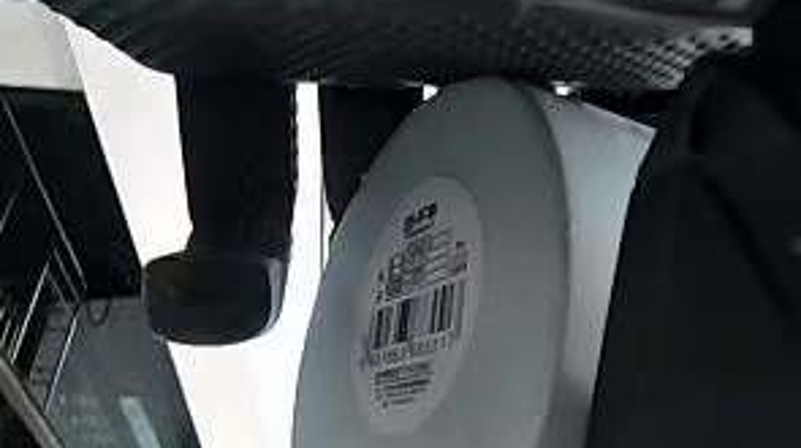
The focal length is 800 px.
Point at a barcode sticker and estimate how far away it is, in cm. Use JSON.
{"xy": [422, 286], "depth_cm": 9.5}
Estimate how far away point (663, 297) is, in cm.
6.2
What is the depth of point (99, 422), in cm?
52.7
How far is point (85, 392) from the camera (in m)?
0.50
